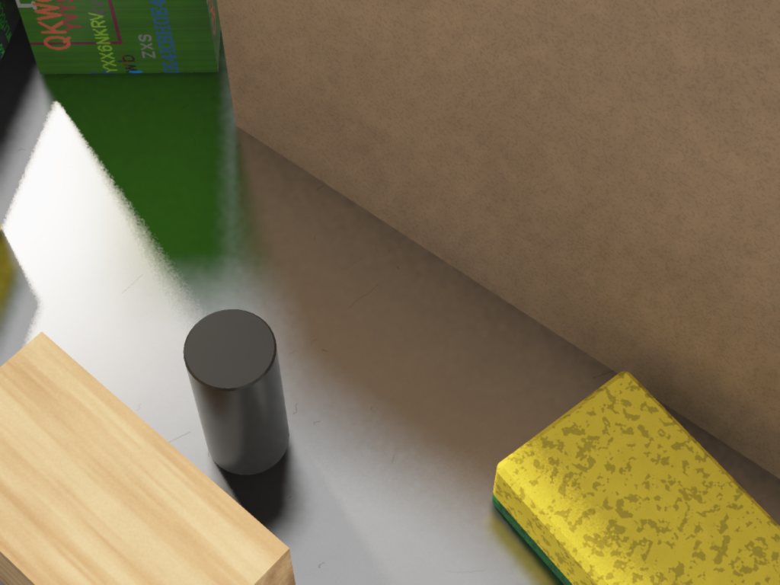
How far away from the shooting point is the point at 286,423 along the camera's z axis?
1.618 ft

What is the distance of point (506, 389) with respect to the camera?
0.517m

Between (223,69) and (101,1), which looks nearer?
(101,1)

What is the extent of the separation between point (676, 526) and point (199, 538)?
6.01 inches

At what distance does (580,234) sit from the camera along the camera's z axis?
1.539ft

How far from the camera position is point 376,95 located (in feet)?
1.605

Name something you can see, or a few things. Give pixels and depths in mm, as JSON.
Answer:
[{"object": "cylinder", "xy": [238, 390], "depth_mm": 445}]

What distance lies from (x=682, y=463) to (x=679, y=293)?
5.7 cm

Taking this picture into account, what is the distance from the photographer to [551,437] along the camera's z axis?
476 millimetres

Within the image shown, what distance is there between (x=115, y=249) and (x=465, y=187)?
0.462 ft

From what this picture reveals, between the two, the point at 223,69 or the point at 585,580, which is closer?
the point at 585,580

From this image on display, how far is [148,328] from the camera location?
20.87 inches

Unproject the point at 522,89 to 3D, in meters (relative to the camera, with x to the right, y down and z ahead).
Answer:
(0.039, -0.060, 0.432)

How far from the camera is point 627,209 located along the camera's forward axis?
442 millimetres

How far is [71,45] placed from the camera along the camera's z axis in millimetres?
573

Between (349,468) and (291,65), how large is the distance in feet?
0.467

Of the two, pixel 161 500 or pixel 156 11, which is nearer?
pixel 161 500

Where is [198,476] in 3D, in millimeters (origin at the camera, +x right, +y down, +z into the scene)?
(-55, 53, 418)
